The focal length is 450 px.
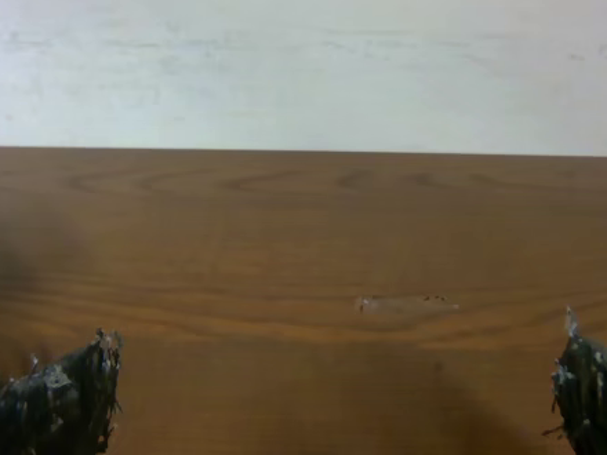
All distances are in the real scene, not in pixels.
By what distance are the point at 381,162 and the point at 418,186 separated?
0.265 feet

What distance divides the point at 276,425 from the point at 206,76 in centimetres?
45.2

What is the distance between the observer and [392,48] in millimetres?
540

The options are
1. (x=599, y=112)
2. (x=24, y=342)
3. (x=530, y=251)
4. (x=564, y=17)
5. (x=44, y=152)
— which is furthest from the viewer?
(x=44, y=152)

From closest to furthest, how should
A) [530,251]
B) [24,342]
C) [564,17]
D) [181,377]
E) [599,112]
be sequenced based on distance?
[181,377] < [24,342] < [530,251] < [564,17] < [599,112]

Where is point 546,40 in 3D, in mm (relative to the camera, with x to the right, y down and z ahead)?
(294, -225, 518)

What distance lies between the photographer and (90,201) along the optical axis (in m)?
0.51

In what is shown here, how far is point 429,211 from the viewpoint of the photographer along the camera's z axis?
0.48 metres

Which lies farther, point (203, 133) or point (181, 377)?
point (203, 133)

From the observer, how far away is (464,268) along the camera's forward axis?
393 millimetres

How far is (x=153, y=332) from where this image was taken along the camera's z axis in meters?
0.34

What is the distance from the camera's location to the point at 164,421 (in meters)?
0.28

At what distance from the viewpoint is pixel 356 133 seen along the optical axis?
59.9 cm

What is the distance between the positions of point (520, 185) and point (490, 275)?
0.636 feet

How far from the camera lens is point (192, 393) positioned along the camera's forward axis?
291mm

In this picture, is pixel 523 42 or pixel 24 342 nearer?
pixel 24 342

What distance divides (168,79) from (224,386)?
43.1 cm

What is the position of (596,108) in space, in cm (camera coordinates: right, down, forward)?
(37.9, -15.4, 55.4)

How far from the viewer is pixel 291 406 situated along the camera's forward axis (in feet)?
0.92

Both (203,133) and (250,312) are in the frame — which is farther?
(203,133)

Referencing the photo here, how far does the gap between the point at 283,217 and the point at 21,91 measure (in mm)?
419

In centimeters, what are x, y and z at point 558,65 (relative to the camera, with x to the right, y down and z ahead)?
(31.5, -20.0, 53.2)

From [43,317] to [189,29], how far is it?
14.73 inches
